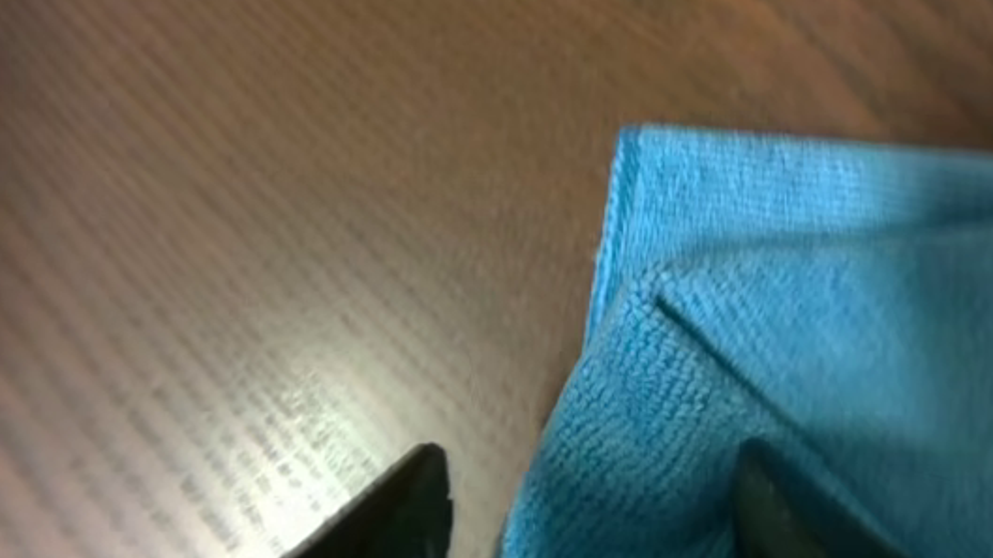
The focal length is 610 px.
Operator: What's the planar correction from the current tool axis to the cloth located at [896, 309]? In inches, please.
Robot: Right by 2.2 inches and up by 0.7 inches.
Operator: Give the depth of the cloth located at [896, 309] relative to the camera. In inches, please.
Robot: 4.3 inches.
